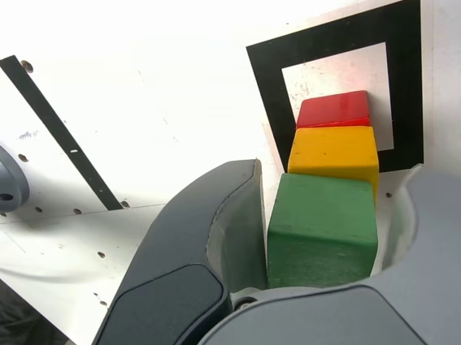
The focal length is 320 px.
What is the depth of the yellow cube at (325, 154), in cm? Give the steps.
Physical size ≈ 4.3 cm
Edges: (292, 147), (378, 165)
Size in the image = √((378 − 292)² + (165 − 147)²) = 88 px
Depth = focal length × physical size ÷ size in the image = 320 × 4.3 ÷ 88 = 15.6 cm
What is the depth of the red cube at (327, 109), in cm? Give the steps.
Physical size ≈ 4.0 cm
Edges: (300, 111), (368, 108)
Size in the image = √((368 − 300)² + (111 − 108)²) = 68 px
Depth = focal length × physical size ÷ size in the image = 320 × 4.0 ÷ 68 = 18.8 cm
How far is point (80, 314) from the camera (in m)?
0.490
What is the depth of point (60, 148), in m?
0.280
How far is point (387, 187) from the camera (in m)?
0.234
